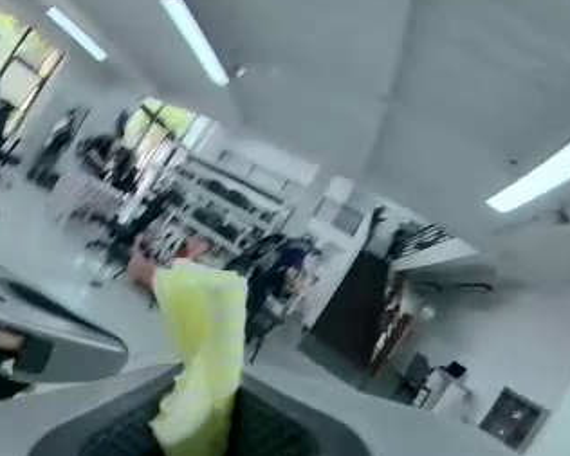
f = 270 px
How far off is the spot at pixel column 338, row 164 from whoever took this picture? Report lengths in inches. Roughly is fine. 146 in
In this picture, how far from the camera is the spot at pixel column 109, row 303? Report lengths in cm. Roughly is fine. 205 cm
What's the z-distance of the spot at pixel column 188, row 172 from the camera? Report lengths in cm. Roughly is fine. 357 cm
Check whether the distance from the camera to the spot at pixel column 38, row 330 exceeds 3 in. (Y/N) Y
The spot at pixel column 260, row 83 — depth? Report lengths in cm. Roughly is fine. 303 cm
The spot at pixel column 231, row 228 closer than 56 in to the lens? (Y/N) N
